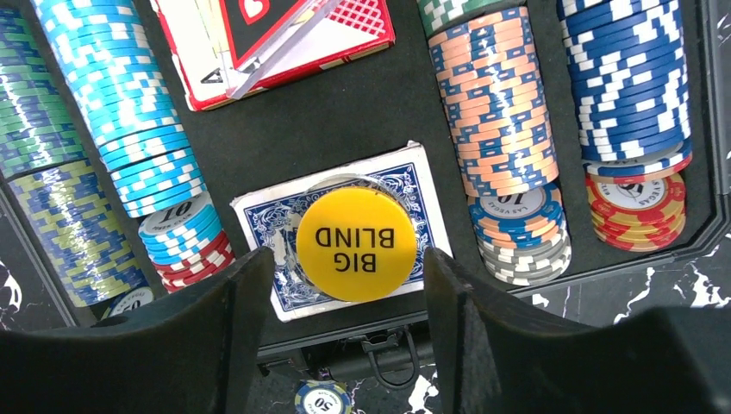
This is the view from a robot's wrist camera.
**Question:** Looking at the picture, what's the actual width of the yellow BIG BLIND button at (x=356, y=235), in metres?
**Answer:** 0.049

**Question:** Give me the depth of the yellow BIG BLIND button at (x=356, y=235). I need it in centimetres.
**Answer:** 15.2

